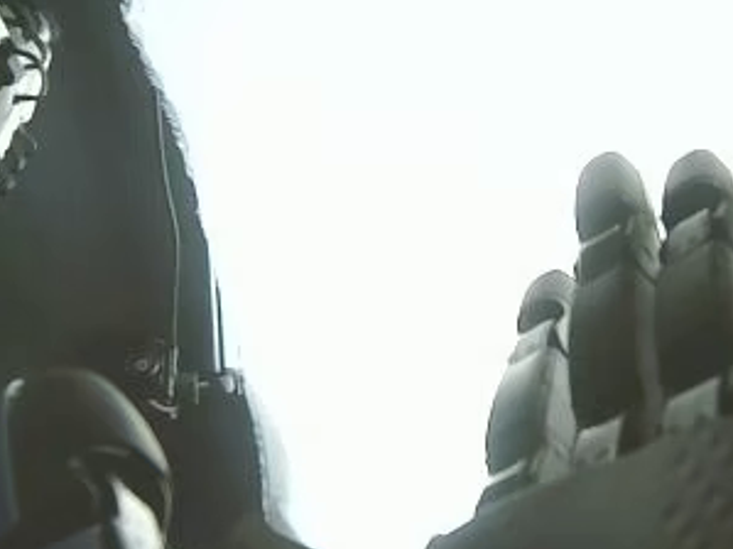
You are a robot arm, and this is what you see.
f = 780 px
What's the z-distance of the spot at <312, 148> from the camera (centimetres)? The spot at <312, 148> has a depth from the camera of 49 cm.
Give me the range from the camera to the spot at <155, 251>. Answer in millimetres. From the viewpoint of this photo, the spot at <155, 251> is 612 mm away.
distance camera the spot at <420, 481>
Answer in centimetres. Seen from the camera, the spot at <420, 481> lies at a depth of 60 cm.
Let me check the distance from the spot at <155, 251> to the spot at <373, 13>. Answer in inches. The direct distance between the spot at <155, 251> and the spot at <373, 13> works out to 11 in.
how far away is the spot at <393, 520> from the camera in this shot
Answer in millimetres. From where the picture was taken, the spot at <393, 520> is about 648 mm away.
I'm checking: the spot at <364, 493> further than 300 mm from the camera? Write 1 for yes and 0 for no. 1
